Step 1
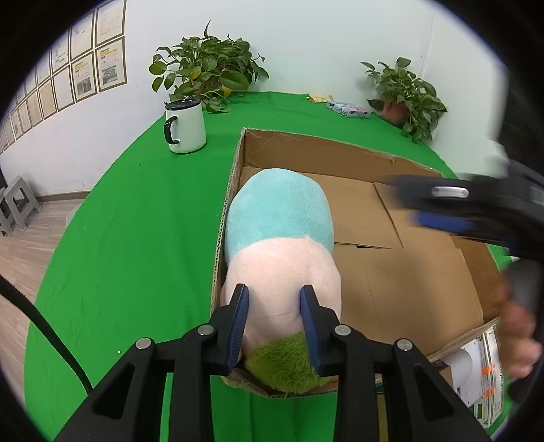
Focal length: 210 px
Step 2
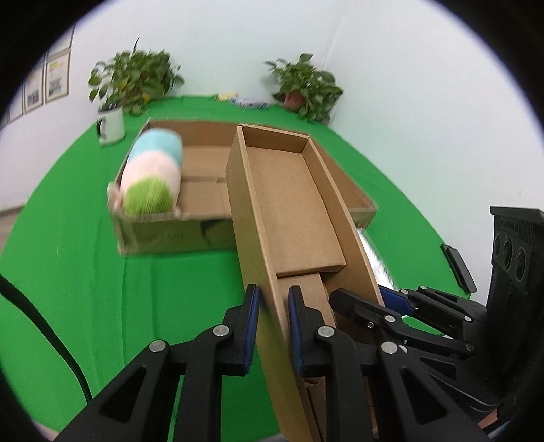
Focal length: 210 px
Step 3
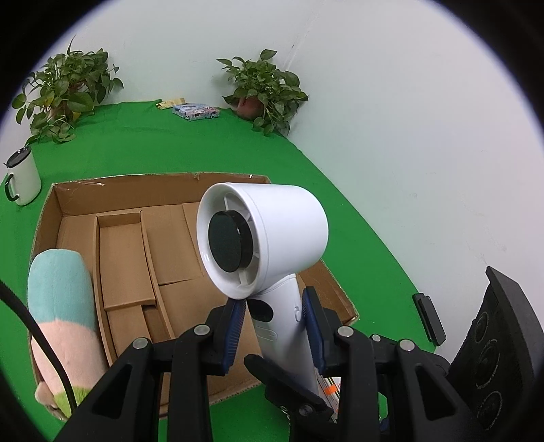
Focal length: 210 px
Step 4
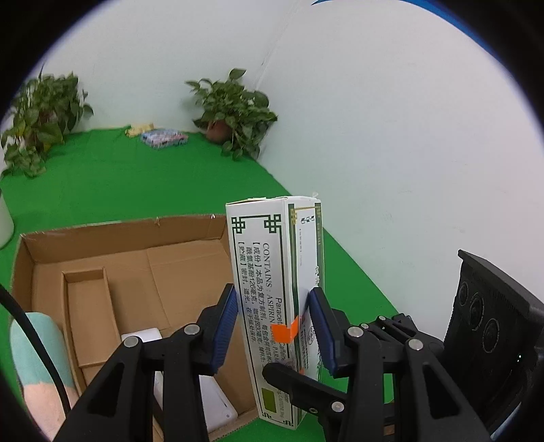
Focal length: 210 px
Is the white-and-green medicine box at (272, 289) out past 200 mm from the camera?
No.
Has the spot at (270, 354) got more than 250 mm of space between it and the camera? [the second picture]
No.
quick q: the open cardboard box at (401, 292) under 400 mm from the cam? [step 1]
Yes.
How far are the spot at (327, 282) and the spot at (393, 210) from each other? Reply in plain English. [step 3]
About 433 mm apart.
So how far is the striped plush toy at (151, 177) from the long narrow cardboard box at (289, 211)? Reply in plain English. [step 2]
Around 171 mm, point to point.
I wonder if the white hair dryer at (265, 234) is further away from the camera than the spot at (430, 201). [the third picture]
No.
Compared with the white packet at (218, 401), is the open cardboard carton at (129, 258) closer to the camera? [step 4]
No.
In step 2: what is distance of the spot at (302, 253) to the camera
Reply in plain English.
Somewhere near 147 mm.
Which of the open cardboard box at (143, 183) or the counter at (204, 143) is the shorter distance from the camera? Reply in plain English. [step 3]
That's the open cardboard box.
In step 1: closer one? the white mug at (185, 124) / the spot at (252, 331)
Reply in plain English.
The spot at (252, 331) is closest.
